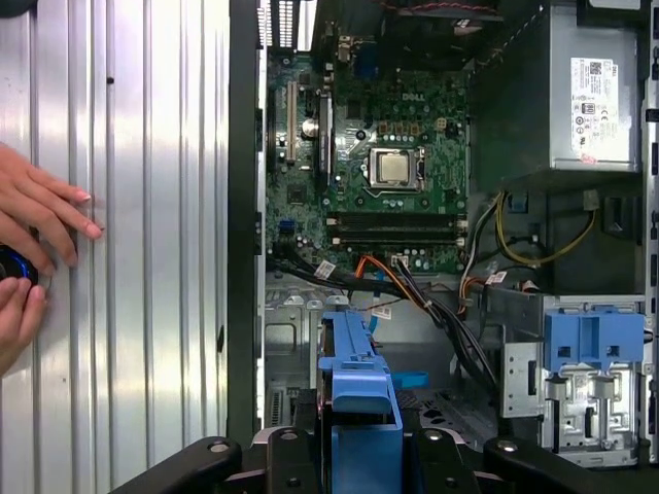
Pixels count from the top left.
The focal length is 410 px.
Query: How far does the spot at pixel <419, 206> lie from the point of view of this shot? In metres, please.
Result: The camera is 0.470 metres from the spot at pixel <419, 206>.
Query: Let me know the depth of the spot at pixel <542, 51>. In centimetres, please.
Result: 34.7 centimetres from the camera.
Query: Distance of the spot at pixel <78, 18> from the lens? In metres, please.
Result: 0.451 metres from the camera.
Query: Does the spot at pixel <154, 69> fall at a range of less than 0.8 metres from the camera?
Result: yes
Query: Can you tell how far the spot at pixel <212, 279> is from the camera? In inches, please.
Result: I'd estimate 18.2 inches.
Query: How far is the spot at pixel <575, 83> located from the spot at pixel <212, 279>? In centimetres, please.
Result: Best guess: 39.8 centimetres.
